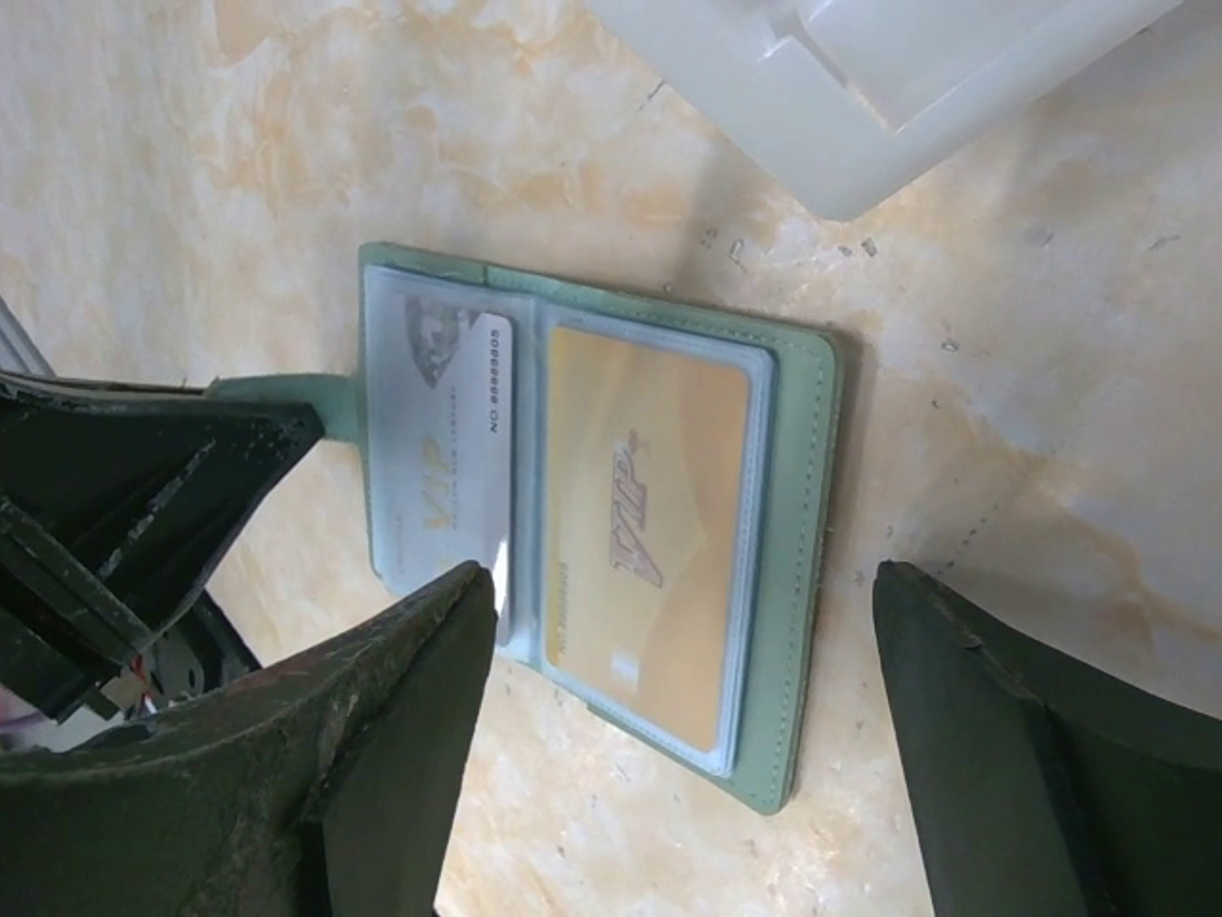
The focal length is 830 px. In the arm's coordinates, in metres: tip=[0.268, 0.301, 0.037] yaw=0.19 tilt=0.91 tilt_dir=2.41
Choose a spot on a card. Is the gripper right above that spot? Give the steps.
Card: at (646, 402)
Spot straight below the gripper: (751, 552)
Gap right in the image ~ -0.026 m
Gap up in the image ~ 0.028 m
Image right, in the arm's axes = (cos(yaw), sin(yaw)) = (cos(0.19), sin(0.19)) = (0.982, 0.189)
Image up, in the arm's axes = (-sin(yaw), cos(yaw)) = (-0.189, 0.982)
Move = gap right * image right + gap up * image up = -0.026 * (0.982, 0.189) + 0.028 * (-0.189, 0.982) = (-0.031, 0.023) m
New position = tip + move = (0.268, 0.301) + (-0.031, 0.023) = (0.237, 0.324) m
Length of the move = sqrt((-0.031)**2 + 0.023**2) = 0.039 m
Lined up (within 0.02 m)? 0.039 >= 0.02, so no
